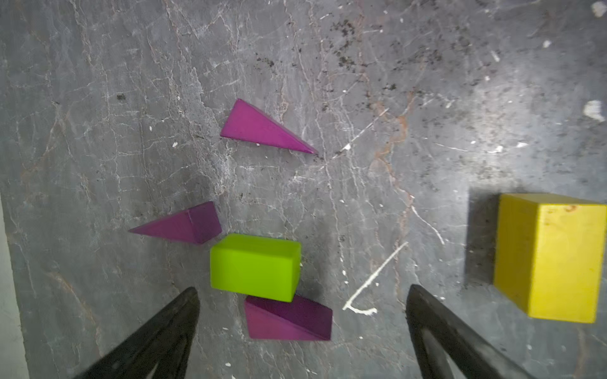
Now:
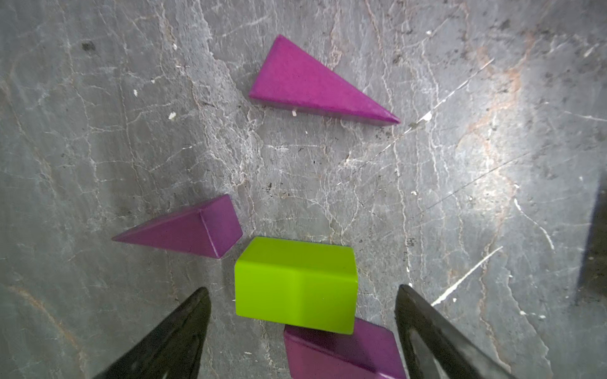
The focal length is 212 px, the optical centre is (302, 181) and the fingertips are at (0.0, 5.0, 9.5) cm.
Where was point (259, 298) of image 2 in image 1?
[226, 275]
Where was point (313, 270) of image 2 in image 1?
[262, 253]
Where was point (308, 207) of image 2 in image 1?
[268, 211]
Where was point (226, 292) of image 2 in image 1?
[208, 276]
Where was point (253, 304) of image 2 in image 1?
[223, 280]
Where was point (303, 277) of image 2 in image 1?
[255, 258]
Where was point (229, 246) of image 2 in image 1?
[209, 238]
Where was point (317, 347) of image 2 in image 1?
[270, 313]
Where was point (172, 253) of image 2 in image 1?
[170, 246]
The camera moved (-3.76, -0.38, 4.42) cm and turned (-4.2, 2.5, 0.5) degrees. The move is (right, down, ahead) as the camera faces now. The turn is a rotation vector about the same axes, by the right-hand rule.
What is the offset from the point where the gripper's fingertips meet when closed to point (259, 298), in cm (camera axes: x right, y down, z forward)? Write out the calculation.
In image 1: (226, 275)
Lens distortion: small
With the camera's turn undone = (226, 275) rotated by (4.2, -2.5, -0.5) degrees = (219, 259)
Disparity in x = 219 − 259 = -40 px
Pixels from centre = 219 − 302 = -83 px
Depth = (focal length × move right − pixels from centre × move ahead) ÷ disparity = (212 × (-3.76) − (-83) × 4.42) ÷ (-40) = (-797.12 − (-366.86)) ÷ (-40) = -430.26 ÷ (-40) = 10.8 cm
Right of the camera ≈ -2.2 cm
Down from the camera ≈ 5.6 cm
From the fingertips = (right, down, depth) − fingertips = (-2.2, 5.6, 10.8) − (0.0, 5.0, 9.5) = (-2.2, 0.6, 1.3) cm
Would the fingertips close on that exact spot? maybe
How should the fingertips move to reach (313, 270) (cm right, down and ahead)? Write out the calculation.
In image 1: (262, 253)
Lens distortion: small
With the camera's turn undone = (262, 253) rotated by (4.2, -2.5, -0.5) degrees = (254, 237)
Disparity in x = 254 − 313 = -59 px
Pixels from centre = 254 − 302 = -48 px
Depth = (focal length × move right − pixels from centre × move ahead) ÷ disparity = (212 × (-3.76) − (-48) × 4.42) ÷ (-59) = (-797.12 − (-212.16)) ÷ (-59) = -584.96 ÷ (-59) = 9.9 cm
Right of the camera ≈ 0.5 cm
Down from the camera ≈ 3.9 cm
From the fingertips = (right, down, depth) − fingertips = (0.5, 3.9, 9.9) − (0.0, 5.0, 9.5) = (0.5, -1.1, 0.4) cm
Would the fingertips close on that exact spot? maybe
